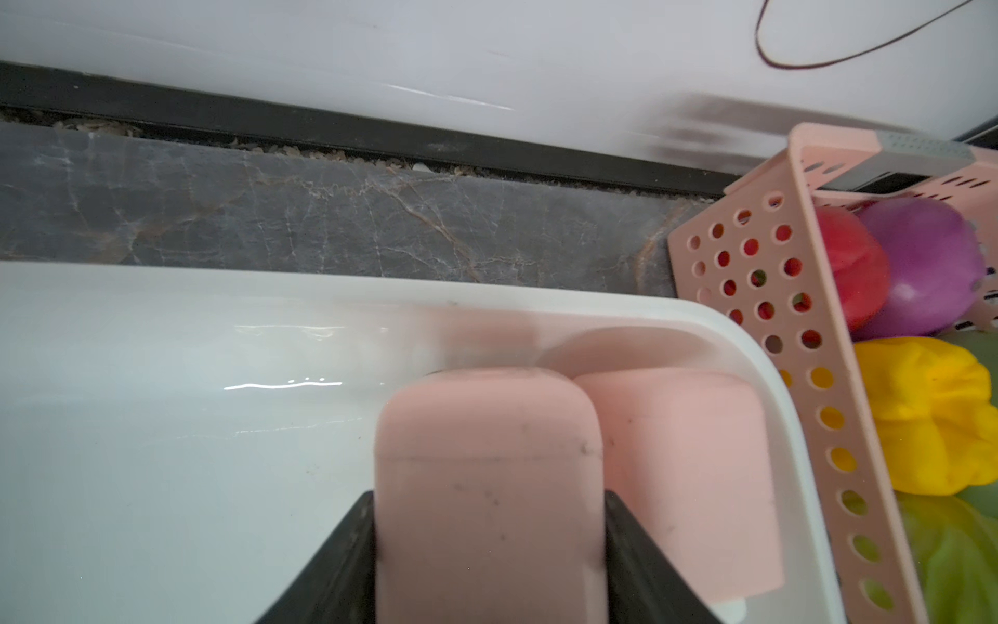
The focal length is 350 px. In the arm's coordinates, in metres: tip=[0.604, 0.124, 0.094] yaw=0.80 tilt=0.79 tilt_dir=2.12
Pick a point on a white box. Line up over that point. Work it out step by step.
White box: at (161, 432)
Where the gripper would land: (490, 509)
Error right in the image ≈ -0.113 m
Error up in the image ≈ 0.016 m
Image right, in the arm's axes = (cos(yaw), sin(yaw)) = (cos(0.80), sin(0.80)) = (0.697, 0.717)
Image up, in the arm's axes = (-sin(yaw), cos(yaw)) = (-0.717, 0.697)
Move = error right × image right + error up × image up = -0.113 × (0.697, 0.717) + 0.016 × (-0.717, 0.697) = (-0.090, -0.070) m
Goal = tip + move = (0.604, 0.124) + (-0.090, -0.070) = (0.514, 0.054) m
Length of the move = √((-0.090)² + (-0.070)²) = 0.114 m
Already lined up (within 0.02 m)? 0.114 ≥ 0.02, so no
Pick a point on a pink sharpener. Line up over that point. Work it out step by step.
Pink sharpener: at (485, 458)
Where the gripper would land: (490, 509)
Error right in the image ≈ -0.007 m
Error up in the image ≈ 0.014 m
Image right, in the arm's axes = (cos(yaw), sin(yaw)) = (cos(0.80), sin(0.80)) = (0.697, 0.717)
Image up, in the arm's axes = (-sin(yaw), cos(yaw)) = (-0.717, 0.697)
Move = error right × image right + error up × image up = -0.007 × (0.697, 0.717) + 0.014 × (-0.717, 0.697) = (-0.015, 0.005) m
Goal = tip + move = (0.604, 0.124) + (-0.015, 0.005) = (0.589, 0.129) m
Length of the move = √((-0.015)² + 0.005²) = 0.016 m
Already lined up (within 0.02 m)? 0.016 < 0.02, so yes
